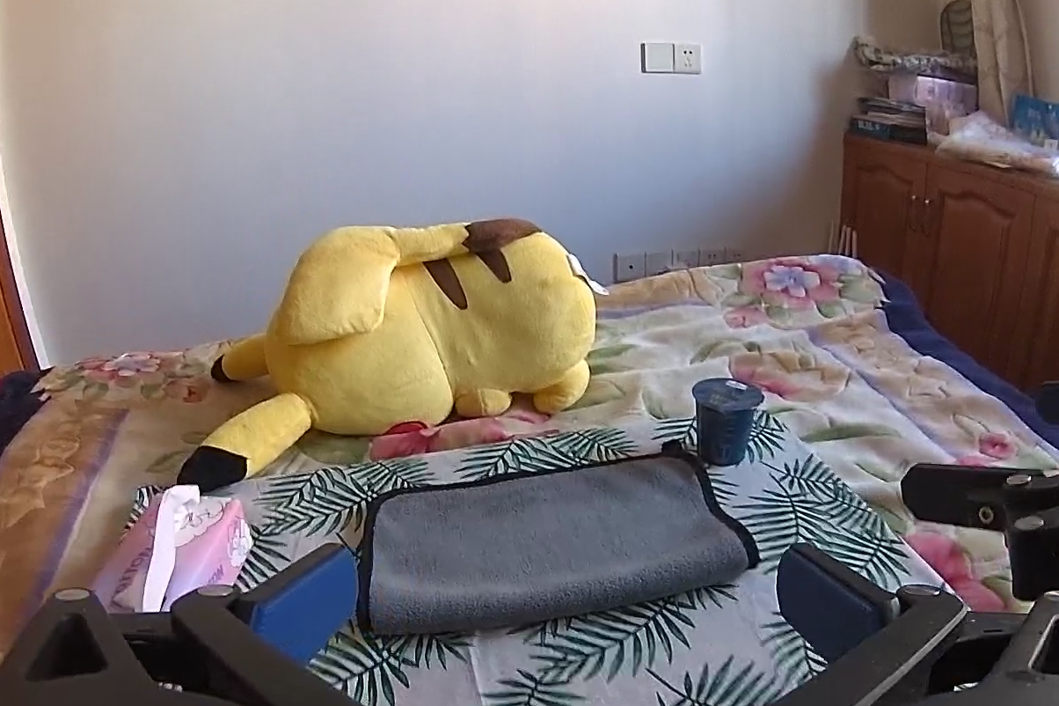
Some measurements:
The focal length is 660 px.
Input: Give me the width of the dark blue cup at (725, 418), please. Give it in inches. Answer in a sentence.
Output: The dark blue cup at (725, 418) has a width of 2.3 in.
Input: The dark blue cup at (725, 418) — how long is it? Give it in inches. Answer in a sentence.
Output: Along its longest axis, the dark blue cup at (725, 418) measures 3.3 in.
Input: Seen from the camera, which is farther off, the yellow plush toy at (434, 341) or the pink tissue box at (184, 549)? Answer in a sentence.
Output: When the yellow plush toy at (434, 341) and the pink tissue box at (184, 549) are compared by camera distance, the farther is the yellow plush toy.
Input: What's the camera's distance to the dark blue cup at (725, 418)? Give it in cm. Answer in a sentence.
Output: From the viewpoint of this photo, the dark blue cup at (725, 418) is 58.9 cm away.
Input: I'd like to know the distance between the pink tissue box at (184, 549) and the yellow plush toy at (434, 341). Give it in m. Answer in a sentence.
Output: The yellow plush toy at (434, 341) lies at a distance from the pink tissue box at (184, 549) of about 0.366 m.
